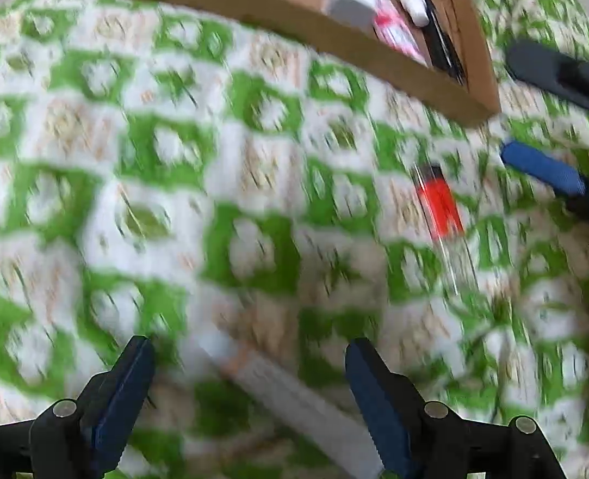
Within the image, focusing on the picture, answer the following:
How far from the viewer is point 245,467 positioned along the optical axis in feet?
0.354

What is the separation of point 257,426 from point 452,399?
3.90 inches

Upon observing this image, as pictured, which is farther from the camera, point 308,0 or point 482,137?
point 482,137

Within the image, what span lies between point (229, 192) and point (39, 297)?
9.1 cm

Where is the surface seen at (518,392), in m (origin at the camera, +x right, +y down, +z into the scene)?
(0.125, 0.080, 0.138)

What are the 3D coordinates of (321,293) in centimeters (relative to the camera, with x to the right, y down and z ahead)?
(1.2, 2.4, 14.8)

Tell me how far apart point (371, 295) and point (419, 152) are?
10.5cm

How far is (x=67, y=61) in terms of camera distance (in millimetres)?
125

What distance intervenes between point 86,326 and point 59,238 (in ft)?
0.122

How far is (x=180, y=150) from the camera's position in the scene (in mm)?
139

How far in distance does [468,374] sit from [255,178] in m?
0.147

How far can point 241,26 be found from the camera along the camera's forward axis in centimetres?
17.3

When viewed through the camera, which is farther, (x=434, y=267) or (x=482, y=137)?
(x=482, y=137)

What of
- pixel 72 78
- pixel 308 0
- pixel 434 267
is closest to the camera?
pixel 72 78

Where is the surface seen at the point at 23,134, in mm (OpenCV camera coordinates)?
(-119, -49, 107)

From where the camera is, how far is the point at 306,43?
18.8 cm

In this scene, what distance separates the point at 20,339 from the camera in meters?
0.087

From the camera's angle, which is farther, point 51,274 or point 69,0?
point 69,0

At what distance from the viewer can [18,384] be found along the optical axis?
81 millimetres

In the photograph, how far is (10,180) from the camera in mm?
101

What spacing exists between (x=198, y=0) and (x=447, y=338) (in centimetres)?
23.8

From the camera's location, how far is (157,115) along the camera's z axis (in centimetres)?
13.8

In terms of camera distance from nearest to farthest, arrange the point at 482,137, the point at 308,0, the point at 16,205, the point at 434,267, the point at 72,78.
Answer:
the point at 16,205
the point at 72,78
the point at 434,267
the point at 308,0
the point at 482,137
